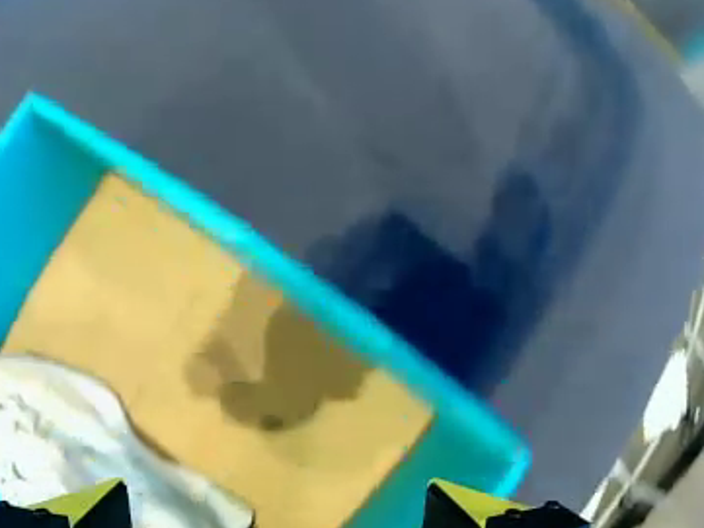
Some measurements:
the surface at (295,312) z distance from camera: 32.3 centimeters
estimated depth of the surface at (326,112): 35.5 centimeters
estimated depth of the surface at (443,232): 35.3 centimeters
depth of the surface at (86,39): 33.9 centimeters
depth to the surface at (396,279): 34.1 centimeters
